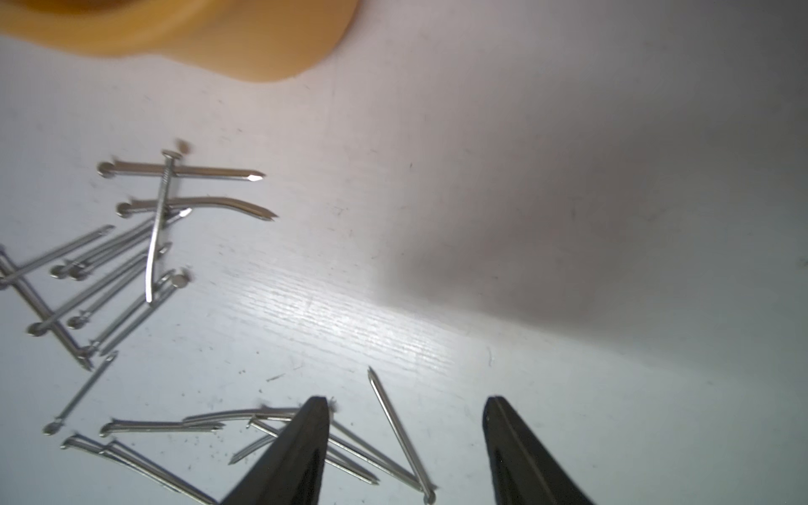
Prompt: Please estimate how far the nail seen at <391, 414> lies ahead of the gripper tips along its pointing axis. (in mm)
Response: The forward offset of the nail seen at <391, 414> from the gripper's fingertips along the approach axis is 31 millimeters.

